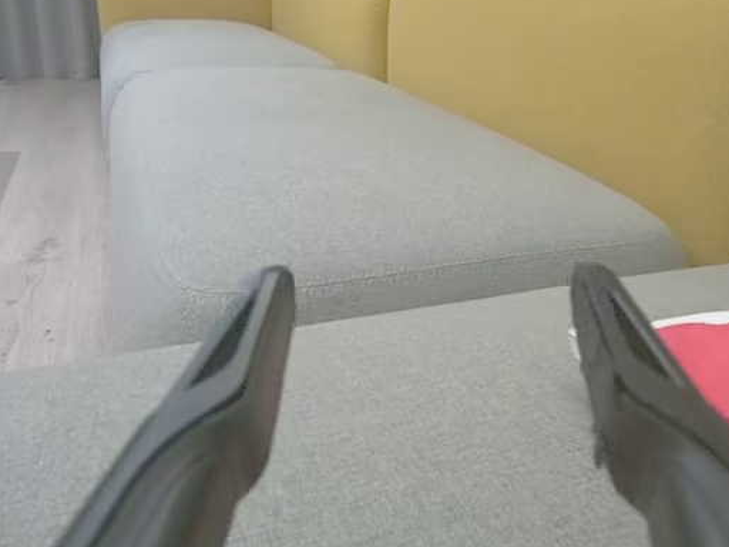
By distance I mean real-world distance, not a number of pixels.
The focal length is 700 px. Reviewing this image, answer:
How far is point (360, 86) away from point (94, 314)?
24.72 inches

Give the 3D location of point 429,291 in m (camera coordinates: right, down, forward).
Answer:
(0.058, 0.015, 0.612)

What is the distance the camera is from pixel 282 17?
2.456 m

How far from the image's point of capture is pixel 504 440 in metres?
0.310

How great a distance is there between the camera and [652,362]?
8.5 cm

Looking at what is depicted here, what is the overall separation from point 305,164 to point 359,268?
212mm

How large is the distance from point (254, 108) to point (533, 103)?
16.58 inches

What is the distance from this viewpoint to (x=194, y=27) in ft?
7.224

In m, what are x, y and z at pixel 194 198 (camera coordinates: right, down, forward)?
(-0.170, -0.076, 0.717)

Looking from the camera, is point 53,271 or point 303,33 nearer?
point 53,271

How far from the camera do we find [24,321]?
1200 millimetres

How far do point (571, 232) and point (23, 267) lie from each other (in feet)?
3.669

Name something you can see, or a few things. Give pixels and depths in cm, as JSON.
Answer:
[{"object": "yellow backrest", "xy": [688, 51], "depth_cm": 74.0}]

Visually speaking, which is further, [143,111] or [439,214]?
[143,111]

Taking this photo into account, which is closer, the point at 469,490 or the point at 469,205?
the point at 469,490

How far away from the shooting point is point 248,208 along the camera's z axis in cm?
66.9

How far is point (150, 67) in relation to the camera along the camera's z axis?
1.529m

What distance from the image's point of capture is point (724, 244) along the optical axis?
0.728 m
